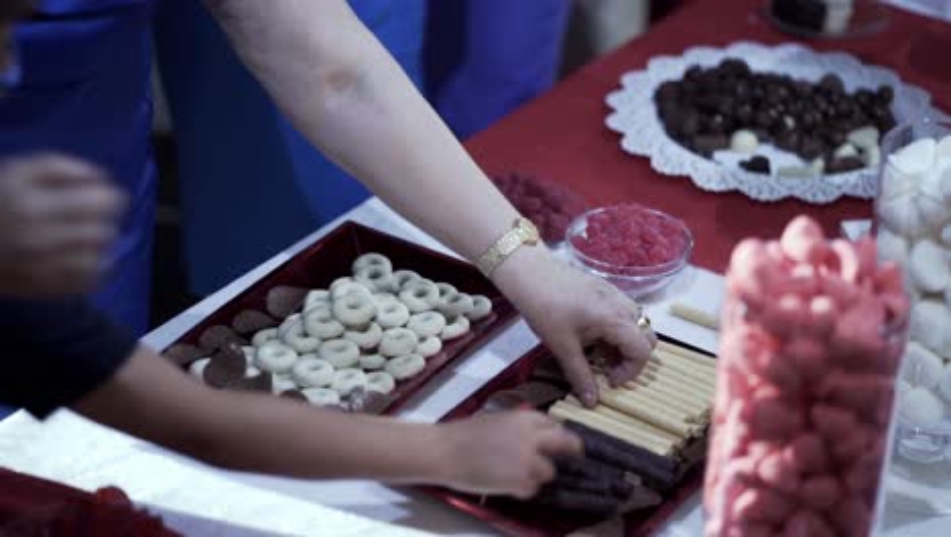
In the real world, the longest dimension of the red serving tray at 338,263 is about 0.3m.
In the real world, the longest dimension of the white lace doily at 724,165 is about 0.4m.
